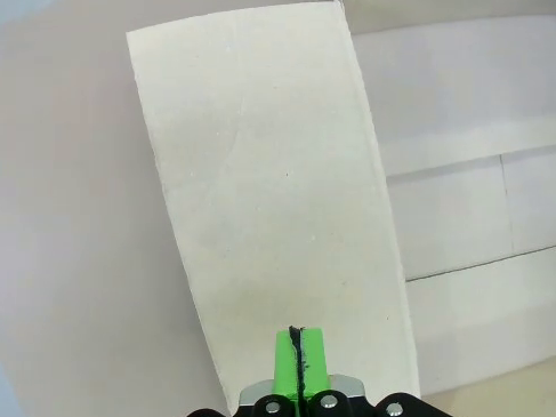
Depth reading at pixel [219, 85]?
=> ~21.6 centimetres.
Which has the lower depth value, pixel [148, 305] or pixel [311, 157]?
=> Pixel [311, 157].
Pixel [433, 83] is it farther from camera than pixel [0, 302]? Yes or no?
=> No.
